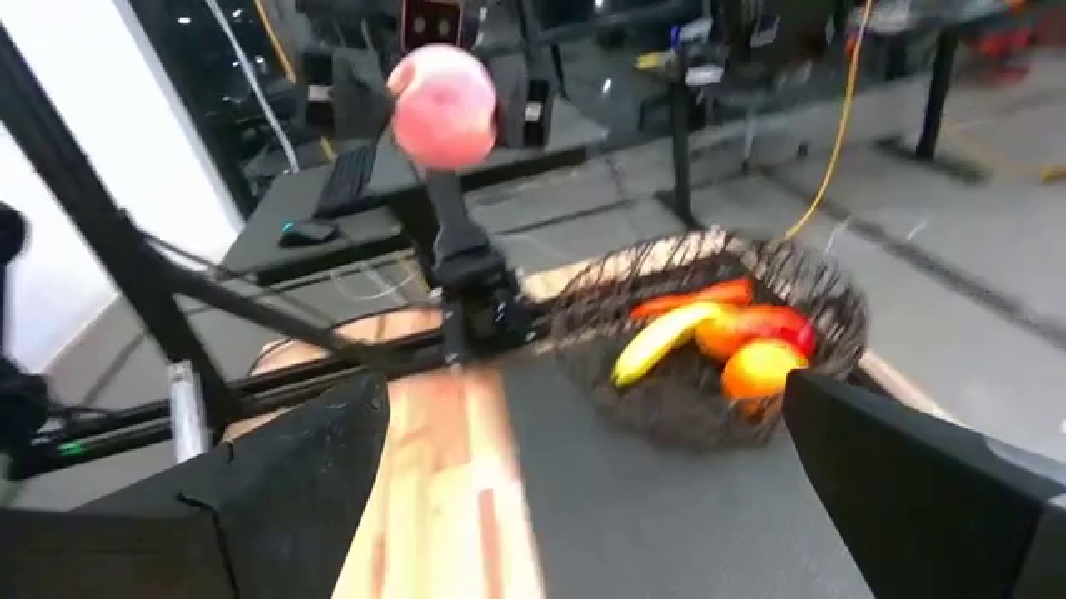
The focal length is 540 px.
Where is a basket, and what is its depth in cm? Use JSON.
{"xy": [672, 408], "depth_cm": 49.0}
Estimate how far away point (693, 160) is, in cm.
353.6
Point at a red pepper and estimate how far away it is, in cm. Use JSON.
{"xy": [730, 292], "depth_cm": 65.0}
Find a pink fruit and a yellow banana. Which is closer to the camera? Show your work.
Pink fruit: pixel (442, 89), depth ≈ 34.9 cm
Yellow banana: pixel (668, 333), depth ≈ 61.1 cm
Depths: 34.9 < 61.1
Closer: pink fruit
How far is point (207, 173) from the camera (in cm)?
341.6
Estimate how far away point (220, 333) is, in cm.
83.4
